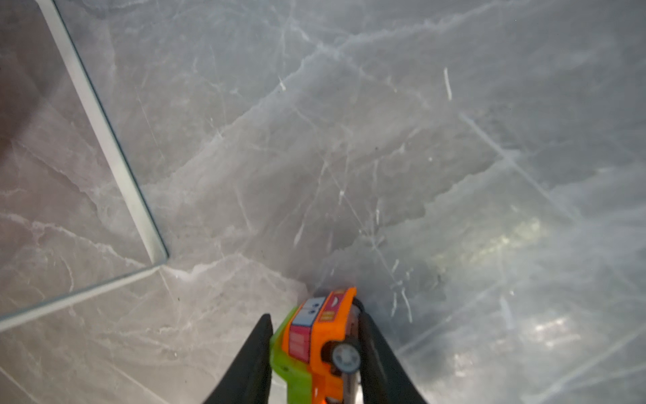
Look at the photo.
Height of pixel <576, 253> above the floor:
0.0 in
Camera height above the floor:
4.0 in
